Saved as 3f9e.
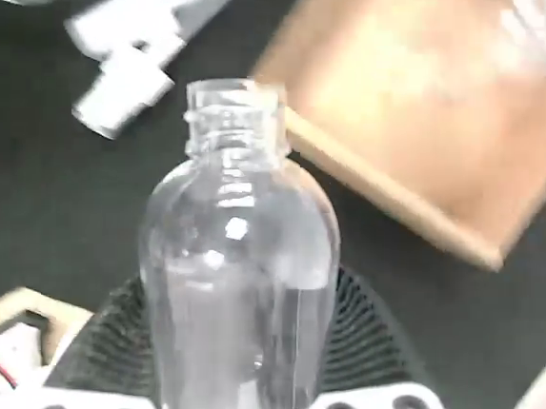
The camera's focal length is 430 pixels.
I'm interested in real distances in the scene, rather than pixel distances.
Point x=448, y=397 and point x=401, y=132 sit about 7.1 inches from each other.
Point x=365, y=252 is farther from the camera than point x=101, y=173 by 1.7 inches.
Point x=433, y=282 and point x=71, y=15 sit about 9.9 inches from each other.
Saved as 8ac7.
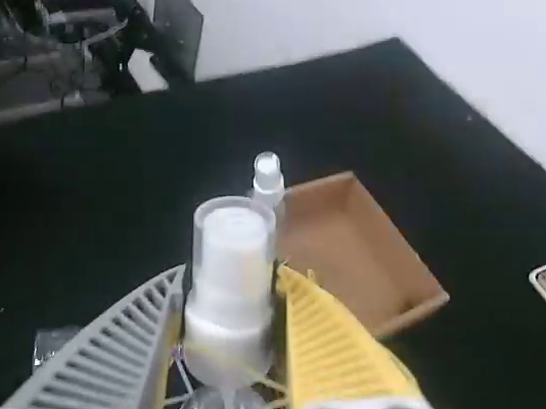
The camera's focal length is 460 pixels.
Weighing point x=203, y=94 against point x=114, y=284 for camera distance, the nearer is point x=114, y=284.
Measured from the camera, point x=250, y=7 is 43.0 inches away.
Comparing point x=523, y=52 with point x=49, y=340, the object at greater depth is point x=523, y=52.
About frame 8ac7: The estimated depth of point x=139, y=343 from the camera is 3.7 inches.
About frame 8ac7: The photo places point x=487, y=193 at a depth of 23.9 inches.
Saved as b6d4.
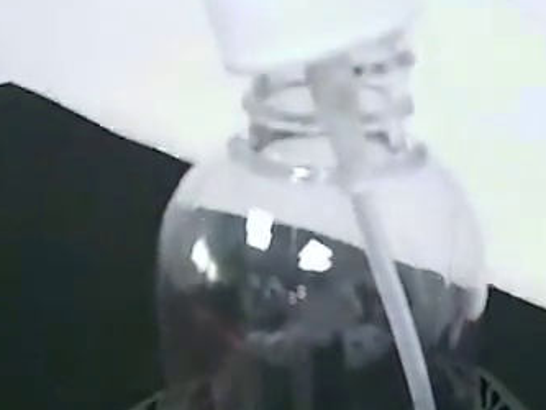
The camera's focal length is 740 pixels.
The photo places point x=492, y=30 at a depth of 11.3 inches.
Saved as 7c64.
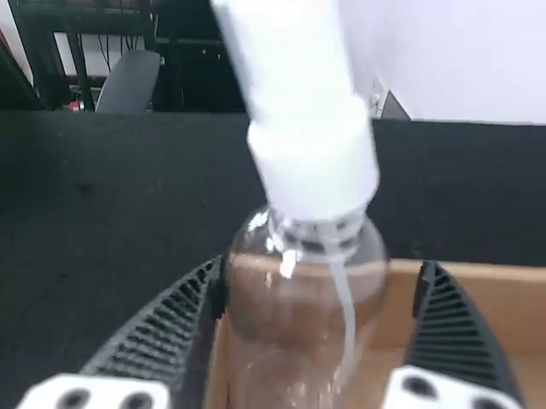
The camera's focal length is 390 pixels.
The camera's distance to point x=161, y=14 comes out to 44.8 inches.
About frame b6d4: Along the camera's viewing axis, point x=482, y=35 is 11.4 inches out.
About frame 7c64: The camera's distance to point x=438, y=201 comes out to 10.1 inches.
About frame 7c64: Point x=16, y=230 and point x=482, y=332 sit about 9.1 inches from each other.
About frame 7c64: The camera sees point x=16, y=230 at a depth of 8.6 inches.
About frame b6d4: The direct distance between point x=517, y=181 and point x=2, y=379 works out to 7.9 inches.
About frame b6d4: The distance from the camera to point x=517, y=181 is 11.6 inches.
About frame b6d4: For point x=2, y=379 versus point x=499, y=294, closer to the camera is point x=2, y=379.
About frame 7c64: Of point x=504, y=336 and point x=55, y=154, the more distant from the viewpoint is point x=55, y=154.
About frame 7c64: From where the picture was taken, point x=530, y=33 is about 25.9 inches away.
